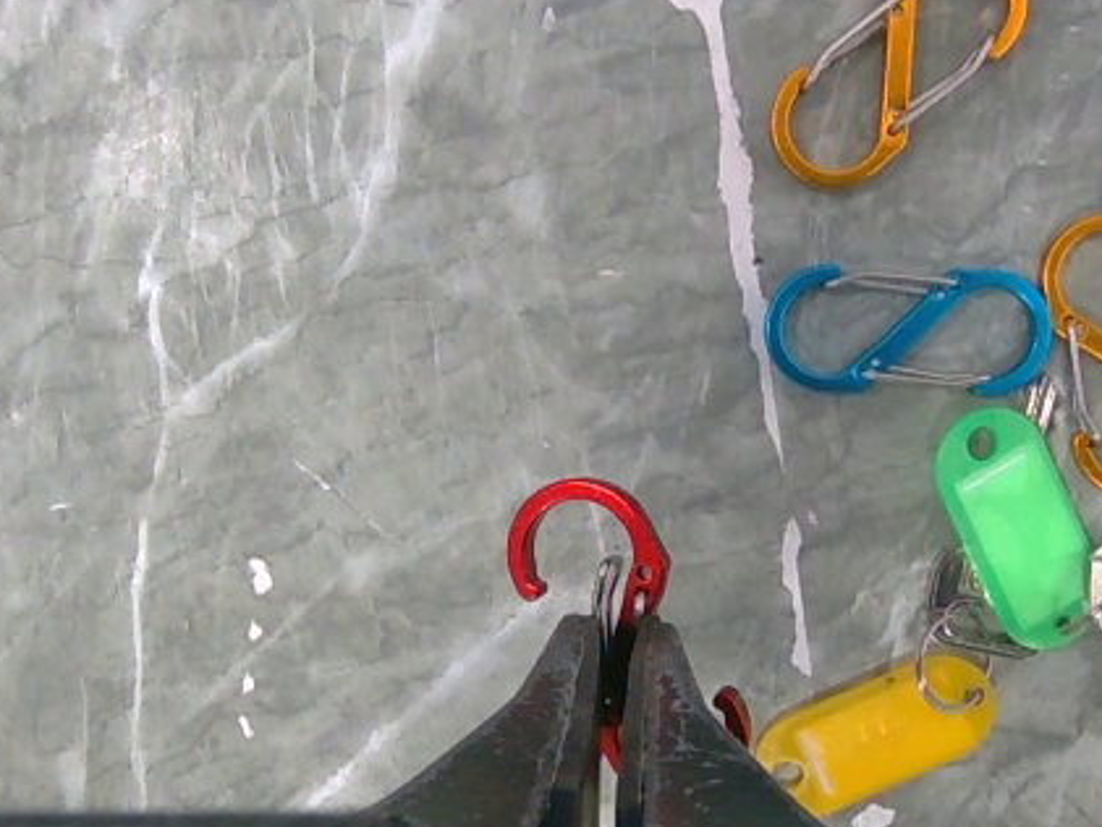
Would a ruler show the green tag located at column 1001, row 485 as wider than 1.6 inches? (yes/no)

no

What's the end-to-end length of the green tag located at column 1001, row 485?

about 1.9 inches

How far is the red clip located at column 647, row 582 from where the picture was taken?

about 5.9 inches

